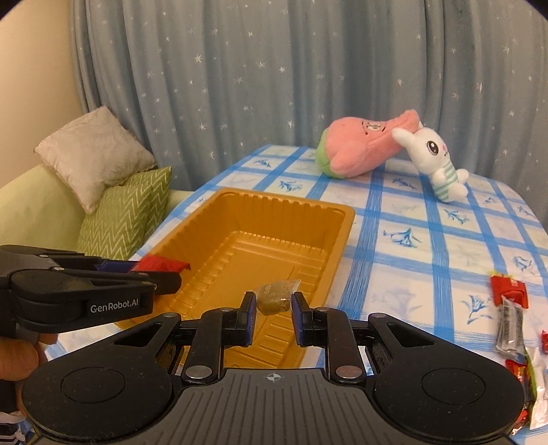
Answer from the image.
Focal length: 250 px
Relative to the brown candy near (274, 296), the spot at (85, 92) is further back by 76 cm.
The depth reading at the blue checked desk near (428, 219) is 40 cm.
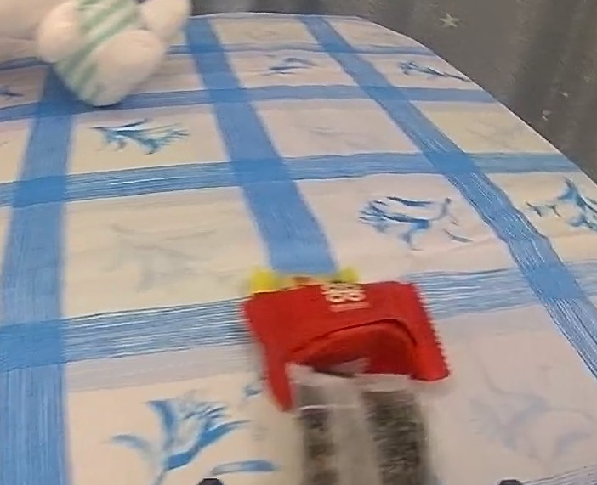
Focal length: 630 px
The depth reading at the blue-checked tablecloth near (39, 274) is 25 cm.
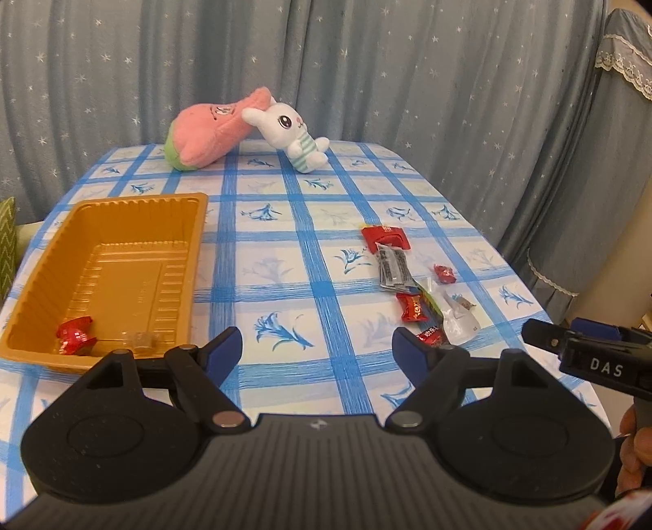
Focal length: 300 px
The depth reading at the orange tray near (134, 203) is 36 cm.
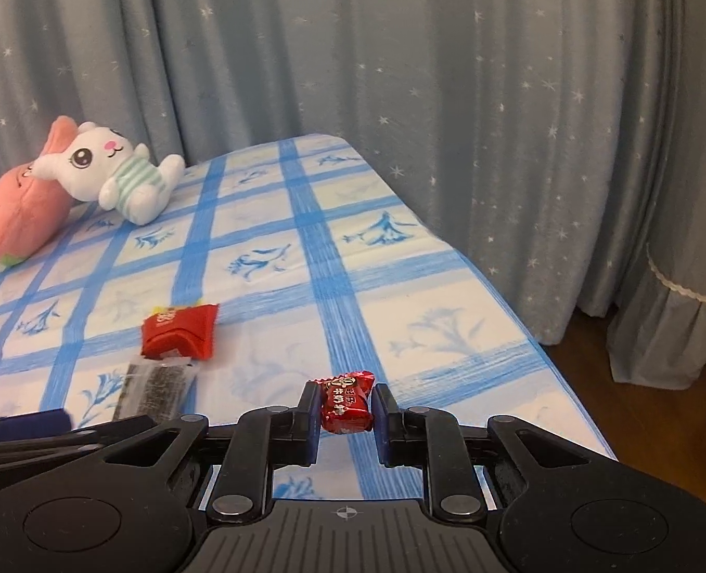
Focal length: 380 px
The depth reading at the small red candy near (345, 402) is 13 cm.
